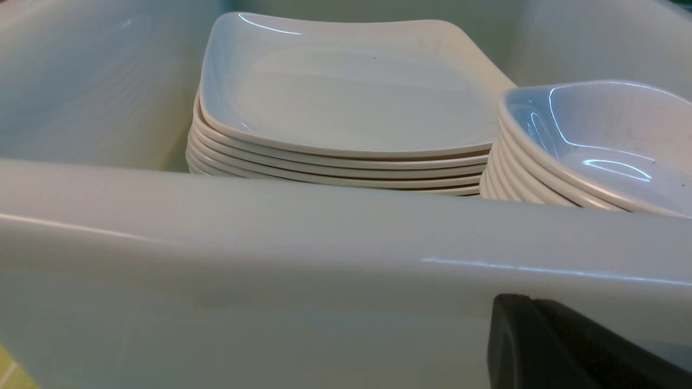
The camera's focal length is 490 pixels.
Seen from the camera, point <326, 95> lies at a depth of 14.4 in.
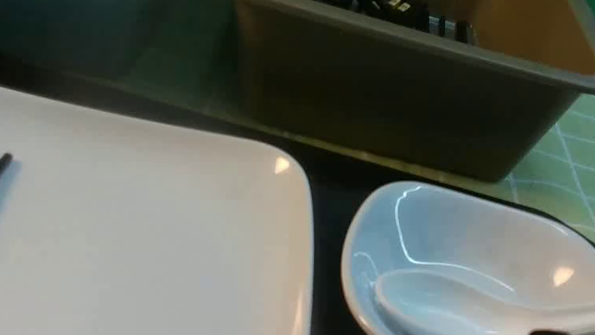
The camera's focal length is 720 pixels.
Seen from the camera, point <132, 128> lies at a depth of 13.9 in.
